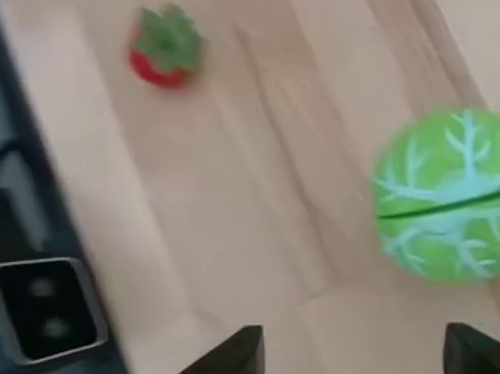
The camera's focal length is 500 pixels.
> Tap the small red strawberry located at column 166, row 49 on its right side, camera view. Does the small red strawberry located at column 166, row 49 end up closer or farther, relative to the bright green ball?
farther
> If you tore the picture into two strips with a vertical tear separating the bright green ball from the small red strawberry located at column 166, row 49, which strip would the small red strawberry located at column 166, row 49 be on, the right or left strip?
left
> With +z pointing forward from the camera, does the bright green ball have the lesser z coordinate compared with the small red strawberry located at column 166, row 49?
yes
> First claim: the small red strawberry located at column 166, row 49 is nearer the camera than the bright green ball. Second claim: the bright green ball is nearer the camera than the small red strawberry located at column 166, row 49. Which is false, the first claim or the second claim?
the first claim
